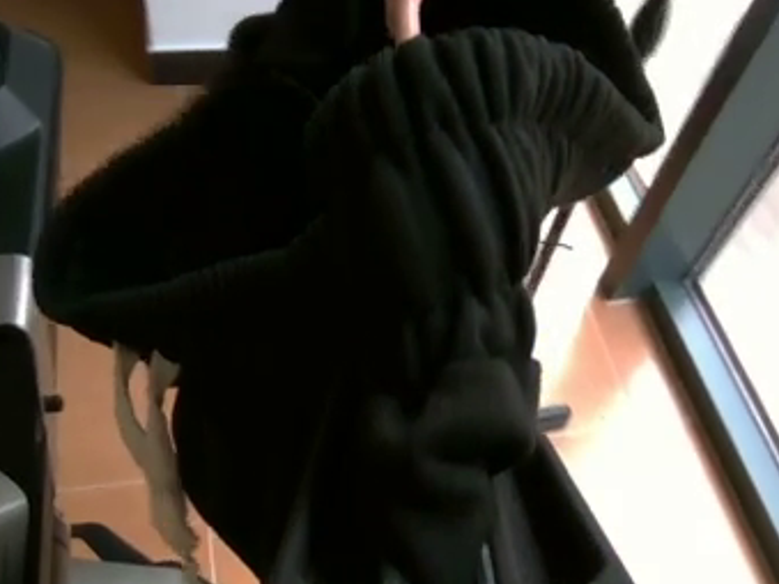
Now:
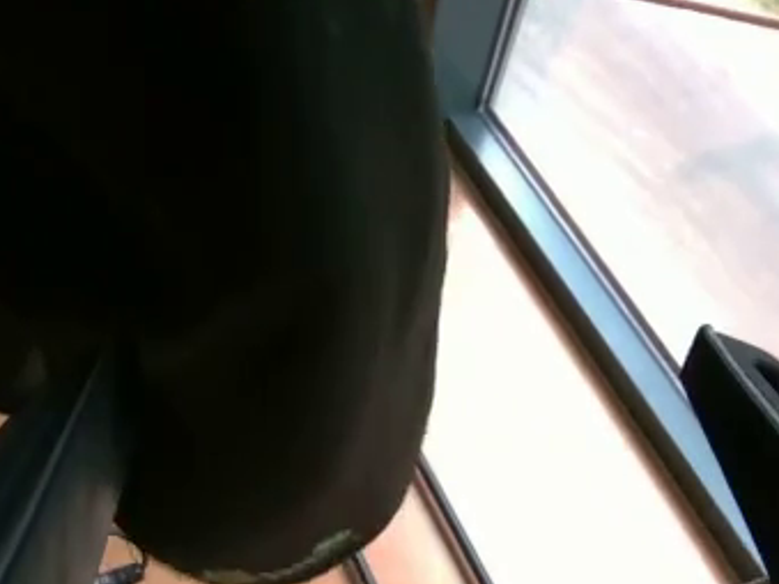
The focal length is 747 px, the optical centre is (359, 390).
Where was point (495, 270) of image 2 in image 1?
[672, 431]
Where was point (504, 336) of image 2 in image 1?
[673, 504]
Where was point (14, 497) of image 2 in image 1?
on the gripper
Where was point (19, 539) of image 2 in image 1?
on the gripper
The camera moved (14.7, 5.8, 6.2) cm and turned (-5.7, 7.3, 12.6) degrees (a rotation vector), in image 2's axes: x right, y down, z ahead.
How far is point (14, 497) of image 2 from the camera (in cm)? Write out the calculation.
Same point in image 1: it moves with the camera, so can't triangulate
Depth by eye ~ 10.8 cm
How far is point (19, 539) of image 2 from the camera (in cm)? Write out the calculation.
Same point in image 1: it moves with the camera, so can't triangulate
Depth by eye ~ 10.3 cm
